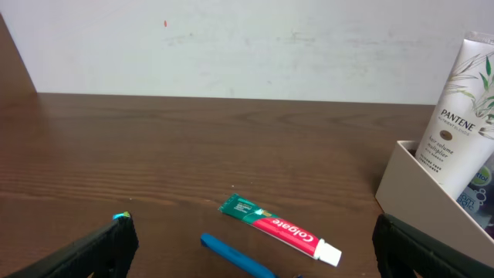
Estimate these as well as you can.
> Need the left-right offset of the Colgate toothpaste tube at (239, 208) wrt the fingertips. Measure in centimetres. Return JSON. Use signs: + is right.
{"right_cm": -1.2}
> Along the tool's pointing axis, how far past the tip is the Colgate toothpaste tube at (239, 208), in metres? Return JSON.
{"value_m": 0.169}
